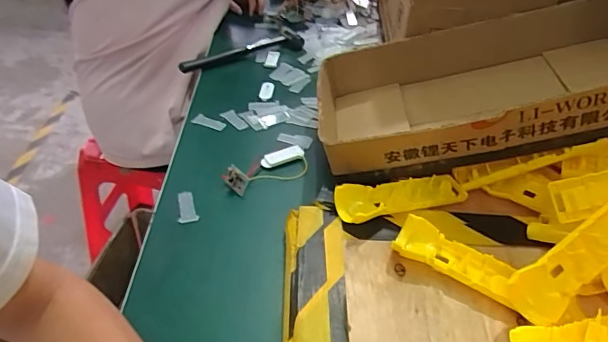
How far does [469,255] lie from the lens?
0.486 meters

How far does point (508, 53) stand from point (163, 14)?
61.0 cm

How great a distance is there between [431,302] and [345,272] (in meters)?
0.088

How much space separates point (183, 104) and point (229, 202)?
40.7 cm

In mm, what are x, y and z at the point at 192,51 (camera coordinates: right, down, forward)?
(-213, -228, 899)

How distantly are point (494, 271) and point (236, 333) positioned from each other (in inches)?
10.38

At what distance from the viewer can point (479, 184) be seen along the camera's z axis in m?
0.579

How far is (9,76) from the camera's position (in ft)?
7.374

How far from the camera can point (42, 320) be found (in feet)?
1.190

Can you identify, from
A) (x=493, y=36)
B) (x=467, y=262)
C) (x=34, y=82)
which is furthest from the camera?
(x=34, y=82)

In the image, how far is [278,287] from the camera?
1.587 ft

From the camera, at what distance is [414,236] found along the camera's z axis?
1.660 ft

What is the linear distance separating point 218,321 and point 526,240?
13.67 inches

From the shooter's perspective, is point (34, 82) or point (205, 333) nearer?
point (205, 333)

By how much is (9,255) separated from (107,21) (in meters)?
0.673

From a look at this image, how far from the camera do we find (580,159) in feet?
1.802

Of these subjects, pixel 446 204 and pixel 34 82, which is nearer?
pixel 446 204

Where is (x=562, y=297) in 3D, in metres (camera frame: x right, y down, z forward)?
(0.236, 0.115, 0.429)

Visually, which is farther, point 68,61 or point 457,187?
point 68,61

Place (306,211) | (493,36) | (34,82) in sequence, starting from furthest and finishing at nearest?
(34,82) > (493,36) > (306,211)

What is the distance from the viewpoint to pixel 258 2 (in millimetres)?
1008

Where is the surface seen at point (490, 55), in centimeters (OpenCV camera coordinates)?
(27.1, -16.8, 68.3)

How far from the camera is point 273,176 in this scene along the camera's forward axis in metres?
0.607
